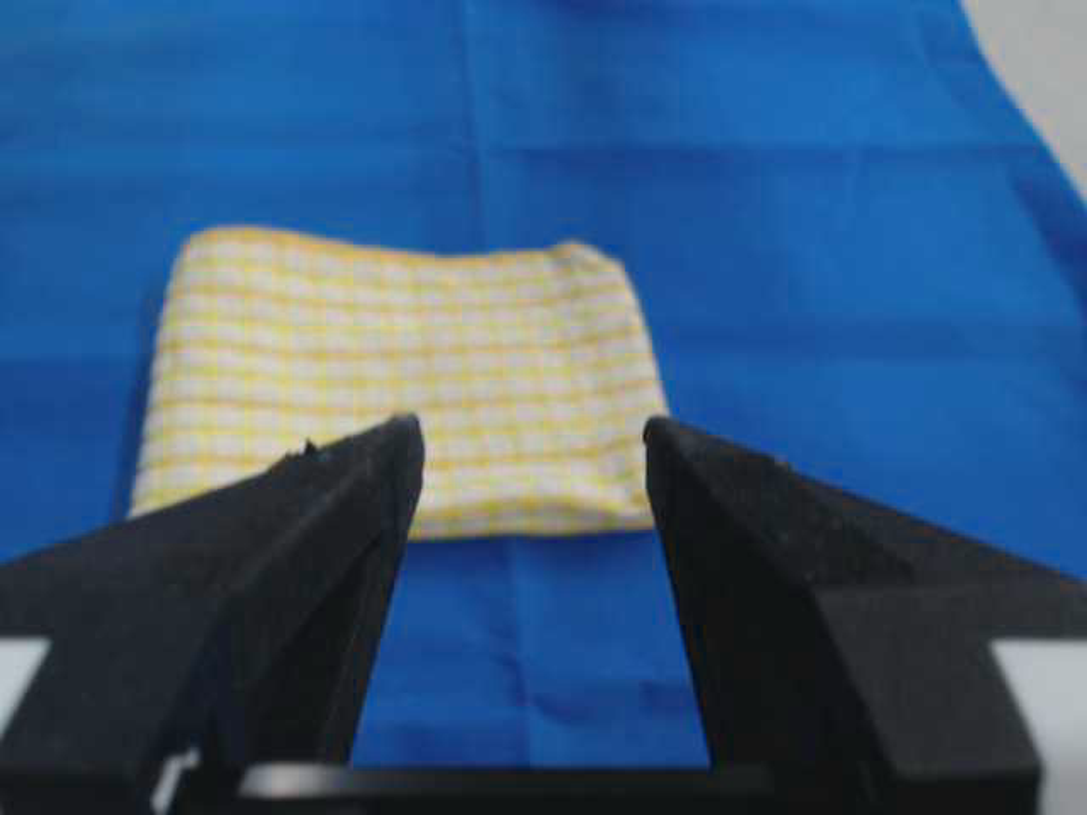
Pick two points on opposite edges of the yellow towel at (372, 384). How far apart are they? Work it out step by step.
Real size ≈ 18.7 cm
Edges: (154, 374), (663, 398)
Size in the image = √((663 - 154)² + (398 - 374)²) = 510 px
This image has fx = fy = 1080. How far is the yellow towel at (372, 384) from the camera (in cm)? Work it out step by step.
Depth = focal length · real size / size in the image = 1080 · 18.7 / 510 = 39.6 cm
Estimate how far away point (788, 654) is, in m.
0.106
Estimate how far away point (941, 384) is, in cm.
43.9
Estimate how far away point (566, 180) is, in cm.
50.6
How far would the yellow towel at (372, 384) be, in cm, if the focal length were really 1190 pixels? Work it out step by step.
Depth = focal length · real size / size in the image = 1190 · 18.7 / 510 = 43.6 cm
